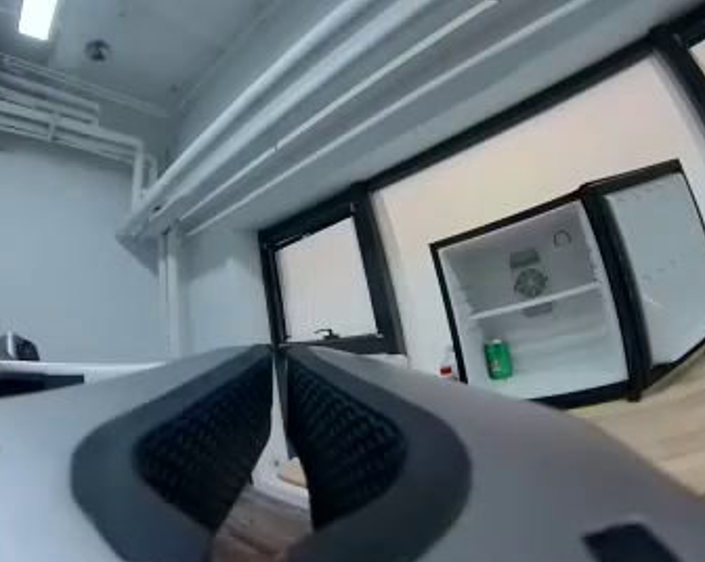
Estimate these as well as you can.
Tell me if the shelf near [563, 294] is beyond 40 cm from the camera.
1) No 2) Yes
2
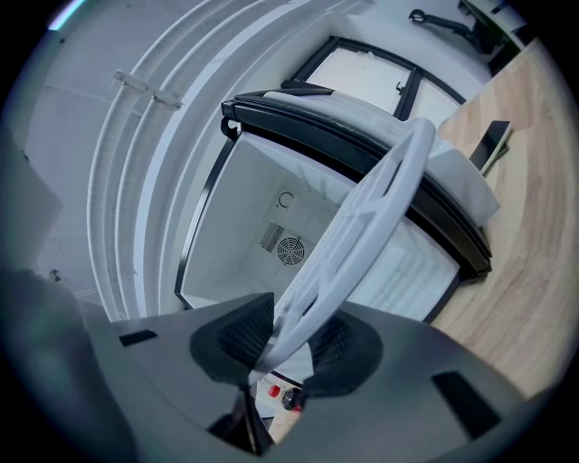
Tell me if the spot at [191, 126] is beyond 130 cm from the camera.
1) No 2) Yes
1
